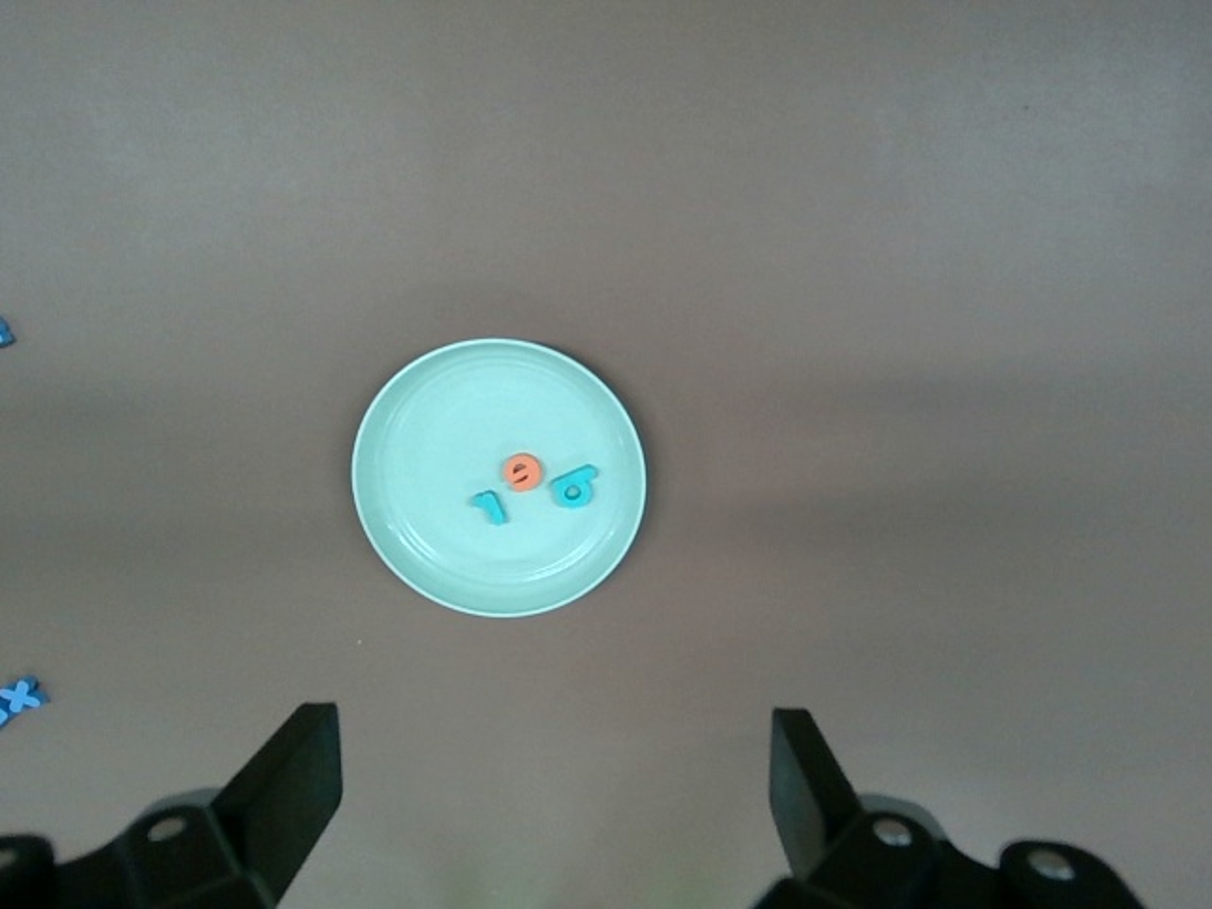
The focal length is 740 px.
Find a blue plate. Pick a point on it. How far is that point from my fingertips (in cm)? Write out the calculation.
Where the fingertips would meet: pixel (562, 724), depth ≈ 16.4 cm
Blue plate: pixel (499, 459), depth ≈ 51.4 cm
Ahead = object depth - fingertip depth = 51.4 - 16.4 = 35.0 cm
Right of the fingertips ≈ -6.7 cm
Down from the fingertips ≈ -5.9 cm
Distance = √(ahead² + right² + down²) = √(35.0² + (-6.7)² + (-5.9)²) = 36.1 cm
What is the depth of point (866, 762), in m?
0.60
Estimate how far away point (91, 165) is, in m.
0.46
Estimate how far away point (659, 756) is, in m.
0.59
